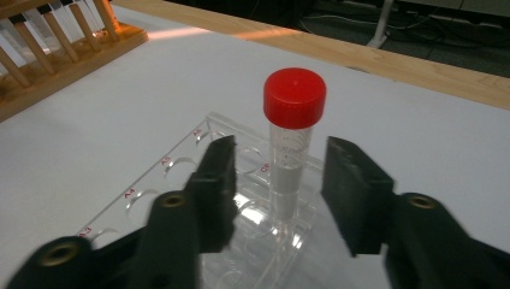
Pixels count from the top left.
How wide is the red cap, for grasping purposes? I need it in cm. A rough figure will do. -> 2
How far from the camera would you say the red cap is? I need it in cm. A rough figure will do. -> 8
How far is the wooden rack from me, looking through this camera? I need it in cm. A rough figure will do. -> 30
